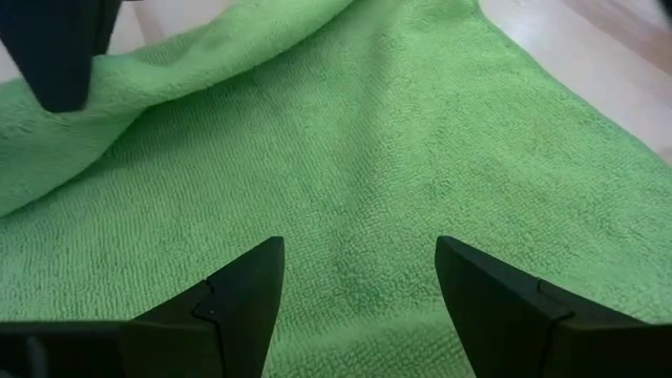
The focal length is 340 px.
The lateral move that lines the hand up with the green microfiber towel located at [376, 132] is 0.010m right.
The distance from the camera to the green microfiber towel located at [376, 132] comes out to 0.173m.
